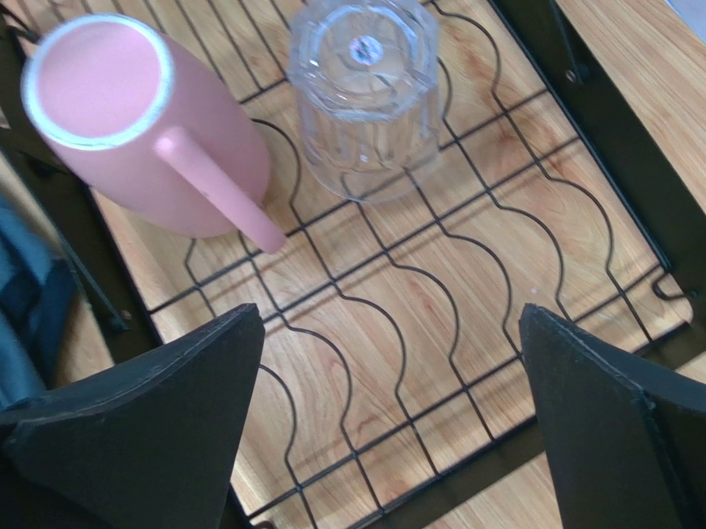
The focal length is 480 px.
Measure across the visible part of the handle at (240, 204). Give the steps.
True size ≈ 7.6 cm
Opposite edges: (162, 134), (283, 244)
Apparent size = sqrt((283 - 162)^2 + (244 - 134)^2) = 164 px
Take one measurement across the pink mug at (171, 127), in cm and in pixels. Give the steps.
True size ≈ 7.5 cm
Opposite edges: (119, 204), (211, 71)
Apparent size = sqrt((211 - 119)^2 + (204 - 71)^2) = 162 px
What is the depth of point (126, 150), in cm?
18.4
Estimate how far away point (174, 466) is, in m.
0.092
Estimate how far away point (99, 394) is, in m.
0.079
